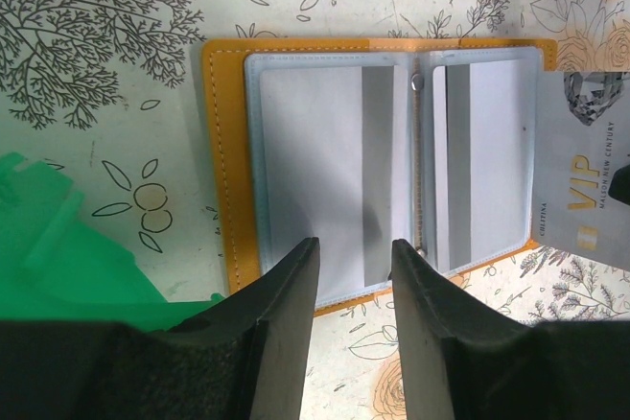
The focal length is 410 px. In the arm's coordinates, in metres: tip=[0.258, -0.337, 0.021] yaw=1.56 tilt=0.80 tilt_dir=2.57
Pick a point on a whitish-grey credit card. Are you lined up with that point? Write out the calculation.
Whitish-grey credit card: at (606, 112)
Going straight down, the gripper lands at: (347, 241)
Error right in the picture ≈ 0.099 m
Error up in the picture ≈ 0.047 m
Picture right, in the arm's axes = (cos(yaw), sin(yaw)) = (cos(1.56), sin(1.56)) = (0.011, 1.000)
Picture up, in the arm's axes = (-sin(yaw), cos(yaw)) = (-1.000, 0.011)
Move = error right · picture right + error up · picture up = 0.099 · (0.011, 1.000) + 0.047 · (-1.000, 0.011) = (-0.046, 0.100) m
Goal = tip + move = (0.258, -0.337) + (-0.046, 0.100) = (0.212, -0.237) m
Distance to move = √((-0.046)² + 0.100²) = 0.110 m
Lined up (within 0.02 m)? 0.110 ≥ 0.02, so no
